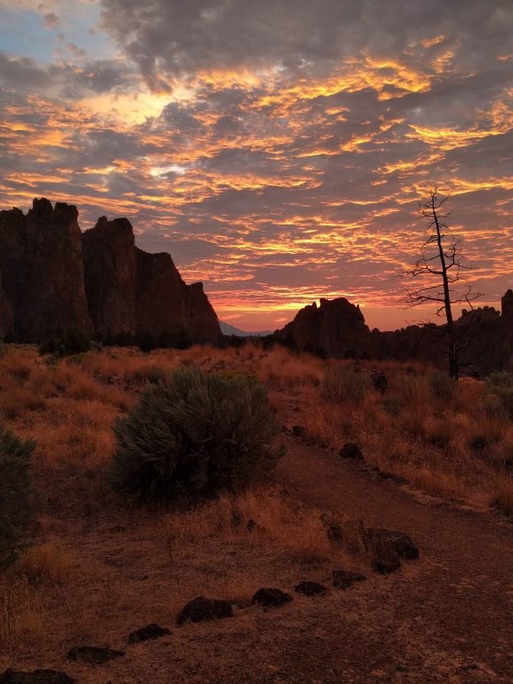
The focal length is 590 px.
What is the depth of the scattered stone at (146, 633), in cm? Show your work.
Edges: (127, 637), (170, 629)
True span ≈ 28.1 cm
Apparent span = √((170 − 127)² + (637 − 629)²) = 44 px
Depth = focal length × true span / apparent span = 590 × 28.1 / 44 = 376.8 cm
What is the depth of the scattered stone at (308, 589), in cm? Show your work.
Edges: (294, 588), (327, 589)
True span ≈ 27.0 cm
Apparent span = √((327 − 294)² + (589 − 588)²) = 33 px
Depth = focal length × true span / apparent span = 590 × 27.0 / 33 = 482.7 cm
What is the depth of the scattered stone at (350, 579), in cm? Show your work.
Edges: (330, 578), (366, 578)
True span ≈ 30.5 cm
Apparent span = 366 − 330 = 36 px
Depth = focal length × true span / apparent span = 590 × 30.5 / 36 = 499.9 cm
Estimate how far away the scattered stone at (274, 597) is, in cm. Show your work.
Edges: (251, 599), (292, 599)
True span ≈ 31.2 cm
Apparent span = 292 − 251 = 41 px
Depth = focal length × true span / apparent span = 590 × 31.2 / 41 = 449.0 cm
